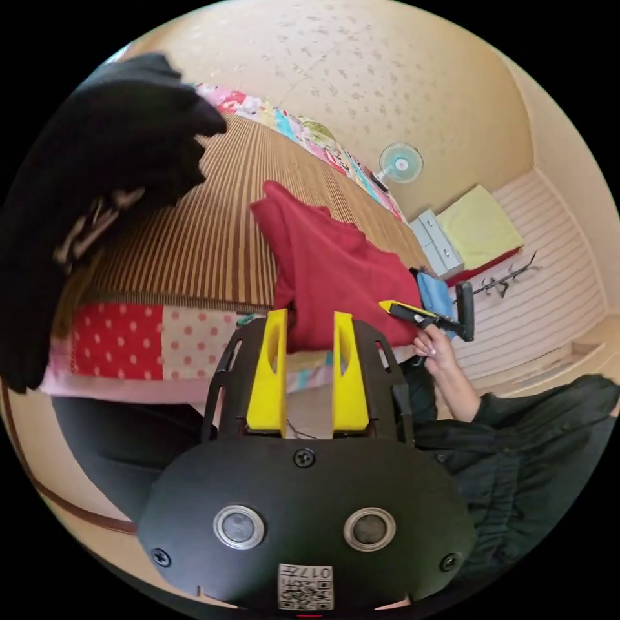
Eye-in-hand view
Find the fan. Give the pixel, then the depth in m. <400, 165>, 1.32 metres
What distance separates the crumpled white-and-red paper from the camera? There isn't a crumpled white-and-red paper in this view.
